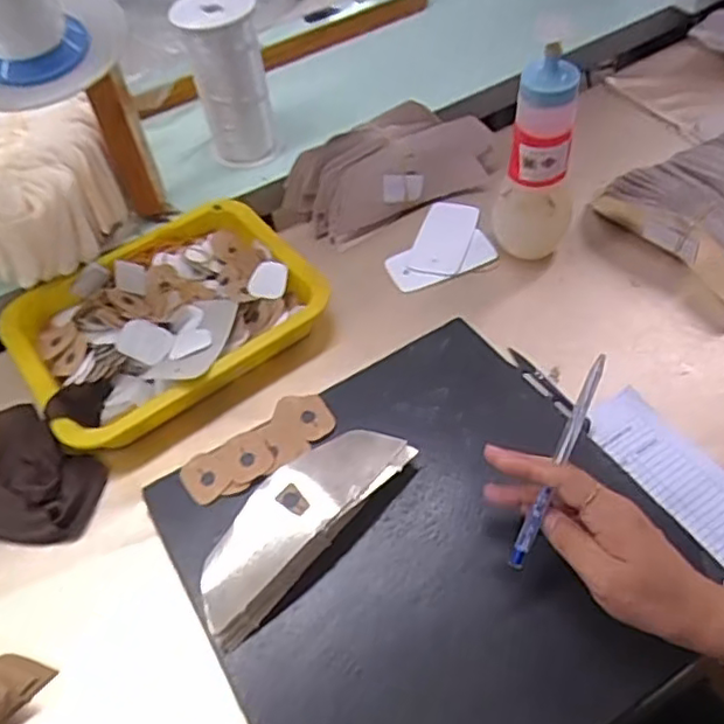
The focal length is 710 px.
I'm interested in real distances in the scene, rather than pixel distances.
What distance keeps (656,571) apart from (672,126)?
0.574m

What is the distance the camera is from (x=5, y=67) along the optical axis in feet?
1.484

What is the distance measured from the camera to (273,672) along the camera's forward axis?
0.446 m

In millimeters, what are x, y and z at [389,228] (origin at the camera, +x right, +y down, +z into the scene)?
(28, -136, 721)

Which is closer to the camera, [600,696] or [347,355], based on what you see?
[600,696]

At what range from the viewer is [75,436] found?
54.7 cm

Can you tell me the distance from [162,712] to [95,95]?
1.599 ft

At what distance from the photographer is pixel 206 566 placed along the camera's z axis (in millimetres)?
472

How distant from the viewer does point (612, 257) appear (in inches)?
26.93

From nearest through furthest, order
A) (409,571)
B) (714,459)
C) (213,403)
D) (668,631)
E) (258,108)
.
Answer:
1. (668,631)
2. (409,571)
3. (714,459)
4. (213,403)
5. (258,108)

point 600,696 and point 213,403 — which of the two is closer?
point 600,696

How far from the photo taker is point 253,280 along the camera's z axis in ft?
2.130

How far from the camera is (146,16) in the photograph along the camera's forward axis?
2.475 feet

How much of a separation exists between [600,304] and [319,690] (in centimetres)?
40.8

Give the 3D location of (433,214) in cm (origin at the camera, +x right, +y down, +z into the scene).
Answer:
(7.4, -15.2, 73.1)

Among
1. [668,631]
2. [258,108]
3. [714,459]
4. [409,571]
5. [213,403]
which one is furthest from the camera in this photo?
[258,108]

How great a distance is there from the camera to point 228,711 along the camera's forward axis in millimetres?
451

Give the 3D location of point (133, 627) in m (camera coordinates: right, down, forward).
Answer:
(-0.159, 0.185, 0.494)

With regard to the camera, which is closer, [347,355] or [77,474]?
[77,474]

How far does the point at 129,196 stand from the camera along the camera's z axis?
68.6cm

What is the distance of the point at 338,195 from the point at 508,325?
0.214 metres

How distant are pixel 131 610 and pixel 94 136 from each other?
1.343ft

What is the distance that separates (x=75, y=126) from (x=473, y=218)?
1.263 ft
